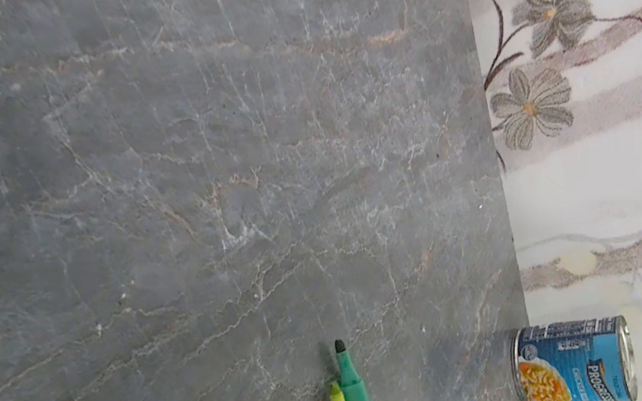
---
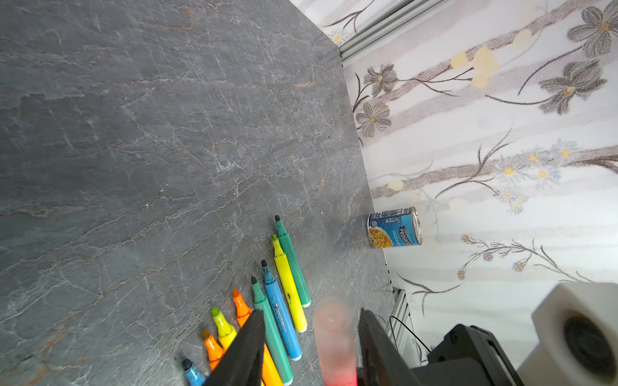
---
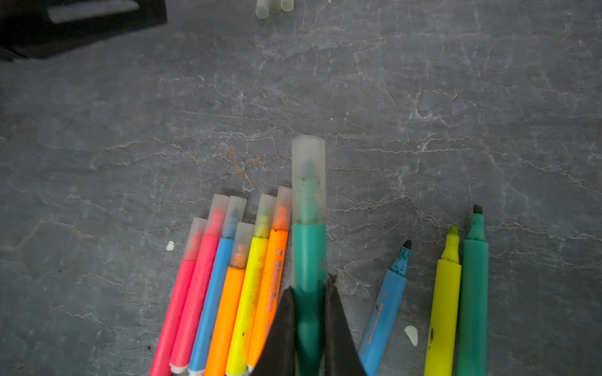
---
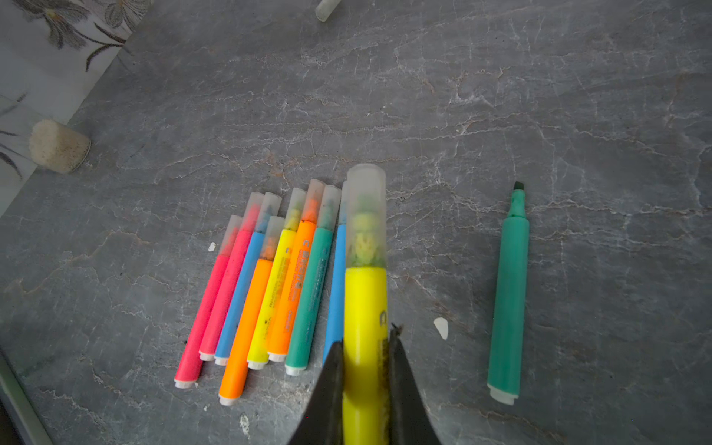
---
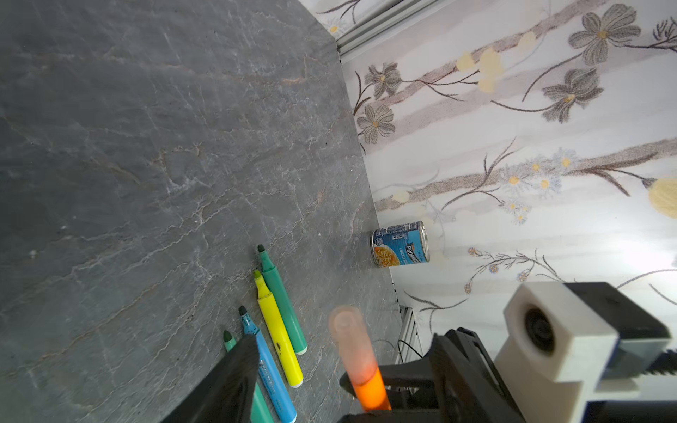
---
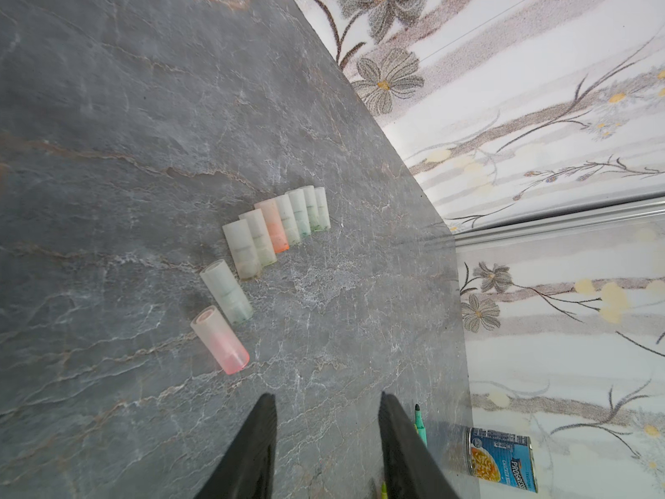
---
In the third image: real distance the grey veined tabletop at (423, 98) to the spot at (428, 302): 17 cm
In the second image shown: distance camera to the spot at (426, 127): 61 cm
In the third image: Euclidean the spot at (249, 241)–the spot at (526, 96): 27 cm
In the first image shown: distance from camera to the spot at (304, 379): 28 cm
